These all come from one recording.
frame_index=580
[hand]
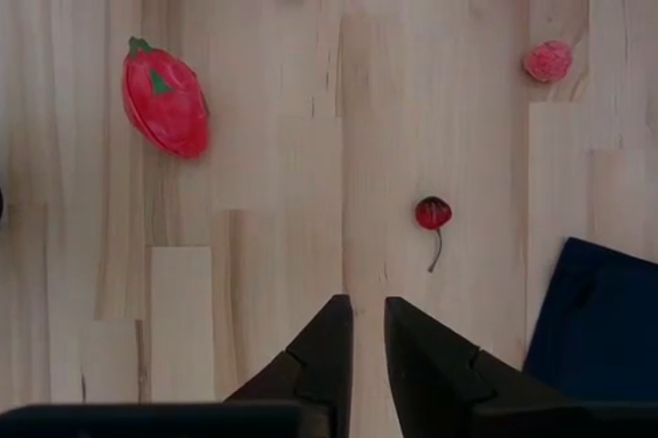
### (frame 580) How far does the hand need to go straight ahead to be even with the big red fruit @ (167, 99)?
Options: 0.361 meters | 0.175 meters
0.175 meters

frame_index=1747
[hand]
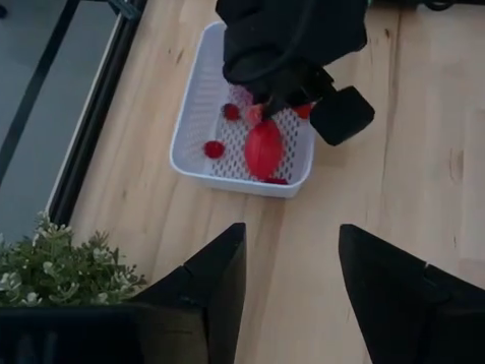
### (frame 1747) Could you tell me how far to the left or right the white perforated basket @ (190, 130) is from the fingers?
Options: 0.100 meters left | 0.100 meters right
0.100 meters left

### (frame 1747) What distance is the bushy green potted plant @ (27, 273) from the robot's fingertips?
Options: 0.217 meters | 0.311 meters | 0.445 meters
0.217 meters

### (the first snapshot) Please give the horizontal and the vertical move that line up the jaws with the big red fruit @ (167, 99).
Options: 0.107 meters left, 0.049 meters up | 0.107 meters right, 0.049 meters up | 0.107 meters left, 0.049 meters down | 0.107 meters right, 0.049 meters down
0.107 meters left, 0.049 meters up

